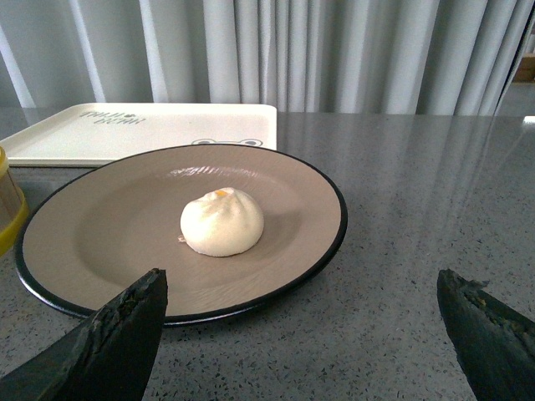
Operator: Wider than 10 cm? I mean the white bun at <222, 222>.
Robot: no
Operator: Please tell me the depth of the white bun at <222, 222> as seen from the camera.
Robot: The estimated depth of the white bun at <222, 222> from the camera is 0.226 m.
